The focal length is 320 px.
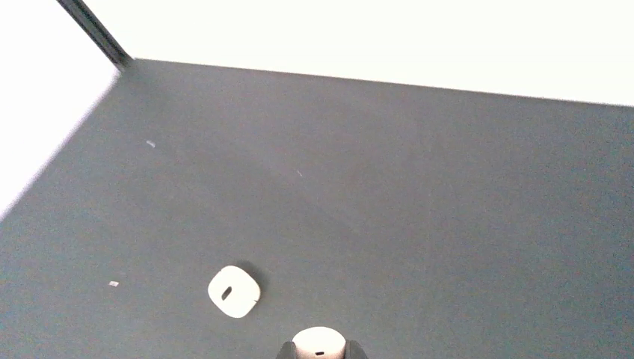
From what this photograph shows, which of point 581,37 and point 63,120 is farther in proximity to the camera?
point 63,120

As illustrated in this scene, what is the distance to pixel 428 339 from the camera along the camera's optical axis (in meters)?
0.319

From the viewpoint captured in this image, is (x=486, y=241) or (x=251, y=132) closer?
(x=486, y=241)

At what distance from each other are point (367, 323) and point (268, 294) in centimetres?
11.5

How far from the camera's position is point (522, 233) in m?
0.353

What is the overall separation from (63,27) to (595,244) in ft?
2.860

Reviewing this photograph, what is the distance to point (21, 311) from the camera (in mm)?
427

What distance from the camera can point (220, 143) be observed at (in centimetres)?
50.9

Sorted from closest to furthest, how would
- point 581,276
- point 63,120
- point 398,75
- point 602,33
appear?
point 581,276 < point 602,33 < point 398,75 < point 63,120

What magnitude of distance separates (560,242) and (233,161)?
1.378ft

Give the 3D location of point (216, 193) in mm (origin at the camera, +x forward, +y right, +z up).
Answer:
(462, -138, -18)

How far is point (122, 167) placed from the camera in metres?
0.526

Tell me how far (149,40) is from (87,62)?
13.8 cm

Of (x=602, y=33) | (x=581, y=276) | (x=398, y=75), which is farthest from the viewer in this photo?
(x=398, y=75)

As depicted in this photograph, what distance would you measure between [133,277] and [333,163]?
0.303 metres

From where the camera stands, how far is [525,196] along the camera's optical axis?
37.4 centimetres

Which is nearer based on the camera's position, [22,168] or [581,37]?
[581,37]

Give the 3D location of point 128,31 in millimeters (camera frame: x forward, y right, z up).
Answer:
(622, -359, 291)

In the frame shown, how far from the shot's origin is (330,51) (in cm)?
49.9

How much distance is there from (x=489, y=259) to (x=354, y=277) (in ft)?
0.483

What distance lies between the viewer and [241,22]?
504 millimetres

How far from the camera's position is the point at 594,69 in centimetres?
38.7

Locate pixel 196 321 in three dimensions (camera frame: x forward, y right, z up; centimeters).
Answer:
(37.4, -13.6, -16.4)
